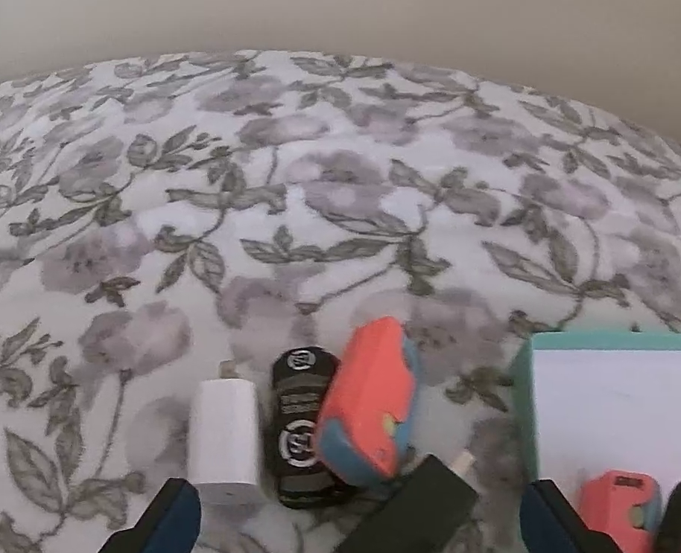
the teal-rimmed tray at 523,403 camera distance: 0.186 metres.
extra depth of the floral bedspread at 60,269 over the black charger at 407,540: 0.119 metres.
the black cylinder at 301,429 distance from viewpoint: 0.171 metres.
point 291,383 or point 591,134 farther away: Point 591,134.
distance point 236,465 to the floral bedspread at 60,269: 0.190 metres.
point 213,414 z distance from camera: 0.161 metres.
